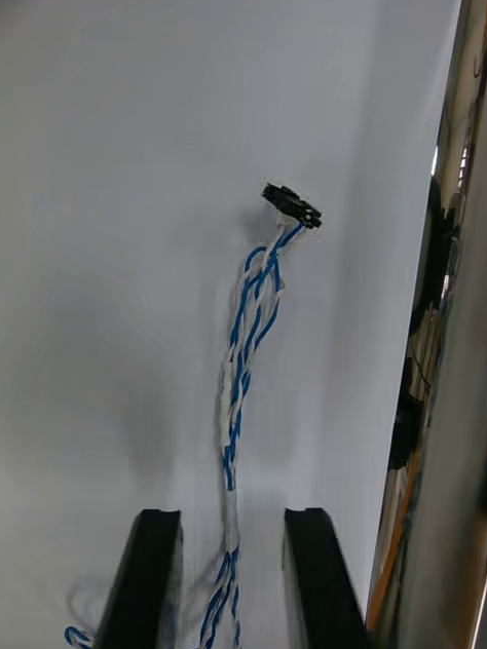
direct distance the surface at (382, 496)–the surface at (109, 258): 108 mm
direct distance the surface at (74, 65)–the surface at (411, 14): 83 mm
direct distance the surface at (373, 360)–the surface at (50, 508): 102 mm
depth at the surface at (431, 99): 104 mm
